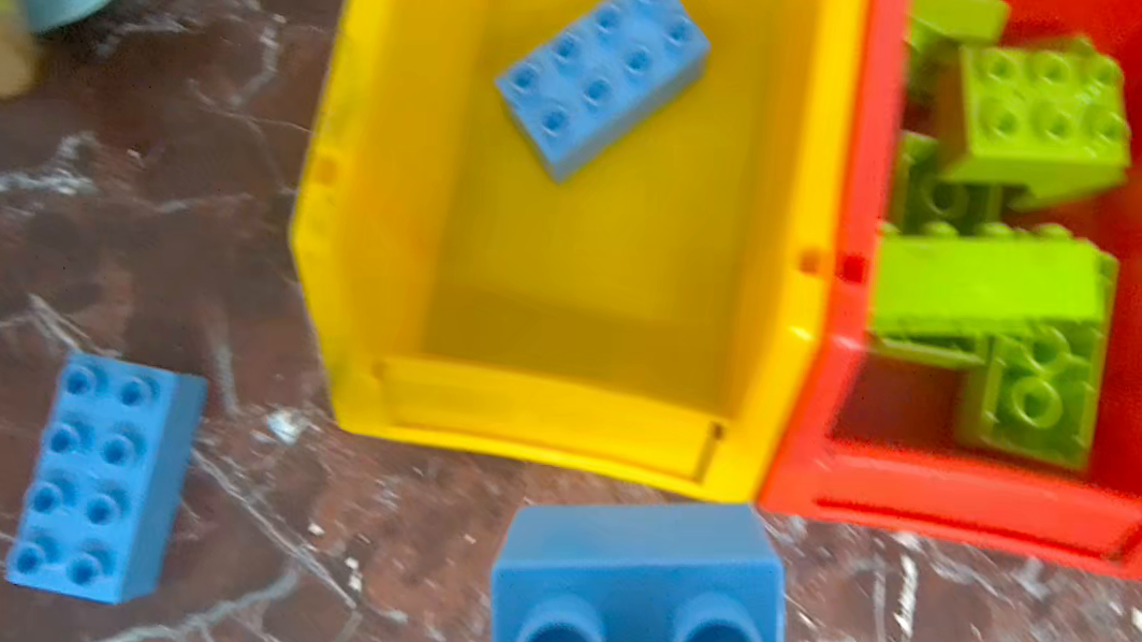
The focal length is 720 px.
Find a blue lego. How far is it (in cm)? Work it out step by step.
Location: (627, 55)
Opposite edges: (525, 133), (687, 15)
Size in the image = √((687 - 525)² + (133 - 15)²) = 200 px
True size ≈ 6.3 cm
Depth = focal length · true size / size in the image = 720 · 6.3 / 200 = 22.7 cm
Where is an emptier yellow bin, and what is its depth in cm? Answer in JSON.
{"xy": [584, 323], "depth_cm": 24.1}
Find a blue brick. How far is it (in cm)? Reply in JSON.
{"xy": [634, 596], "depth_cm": 7.6}
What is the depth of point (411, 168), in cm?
20.3
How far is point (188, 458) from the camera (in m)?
0.23
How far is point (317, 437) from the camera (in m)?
0.23
